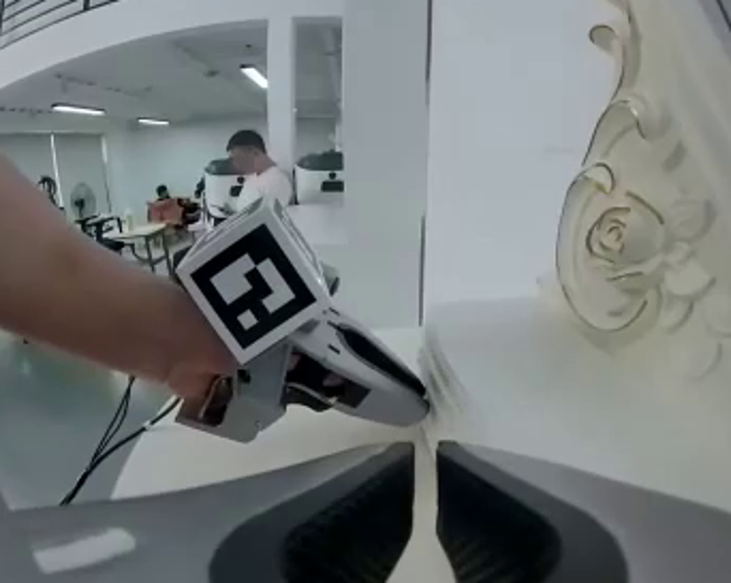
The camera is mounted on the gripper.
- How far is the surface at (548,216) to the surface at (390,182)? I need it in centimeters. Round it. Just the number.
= 69
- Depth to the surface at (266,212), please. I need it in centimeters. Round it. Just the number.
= 17
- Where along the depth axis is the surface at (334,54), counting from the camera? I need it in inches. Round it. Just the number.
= 130
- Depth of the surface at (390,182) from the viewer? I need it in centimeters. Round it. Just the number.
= 96
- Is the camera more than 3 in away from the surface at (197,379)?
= Yes
